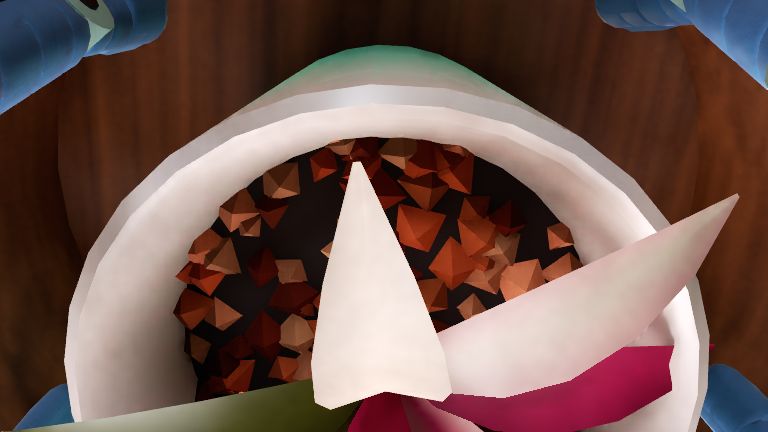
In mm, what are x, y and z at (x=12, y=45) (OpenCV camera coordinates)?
(-44, -20, 82)

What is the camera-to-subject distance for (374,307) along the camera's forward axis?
0.079 metres

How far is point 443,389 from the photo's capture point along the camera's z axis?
95 millimetres

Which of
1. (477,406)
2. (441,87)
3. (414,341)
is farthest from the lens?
(477,406)

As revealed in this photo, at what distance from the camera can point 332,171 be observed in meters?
0.133

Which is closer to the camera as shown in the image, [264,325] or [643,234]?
[643,234]

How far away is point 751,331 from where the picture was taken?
21.6cm

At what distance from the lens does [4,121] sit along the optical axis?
0.670ft

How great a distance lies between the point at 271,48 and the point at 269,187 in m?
0.092

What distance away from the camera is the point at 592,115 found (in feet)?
0.724

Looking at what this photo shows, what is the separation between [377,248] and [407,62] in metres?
0.085

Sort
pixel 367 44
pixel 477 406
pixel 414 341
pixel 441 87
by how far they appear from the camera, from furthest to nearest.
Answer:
1. pixel 367 44
2. pixel 477 406
3. pixel 441 87
4. pixel 414 341

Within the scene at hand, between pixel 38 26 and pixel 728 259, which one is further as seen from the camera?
pixel 728 259

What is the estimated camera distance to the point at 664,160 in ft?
0.743

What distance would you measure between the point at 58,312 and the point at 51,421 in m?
0.073

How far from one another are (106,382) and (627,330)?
9.2 cm

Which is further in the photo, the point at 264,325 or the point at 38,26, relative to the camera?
the point at 264,325

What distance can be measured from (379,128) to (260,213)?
0.107 ft

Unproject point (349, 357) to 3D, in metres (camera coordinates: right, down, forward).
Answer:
(-0.004, 0.017, 0.085)

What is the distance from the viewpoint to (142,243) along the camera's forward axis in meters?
0.118

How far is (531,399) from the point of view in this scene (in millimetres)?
126

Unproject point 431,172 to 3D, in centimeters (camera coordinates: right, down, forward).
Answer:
(0.9, -0.8, 13.2)

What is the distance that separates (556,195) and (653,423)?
48mm
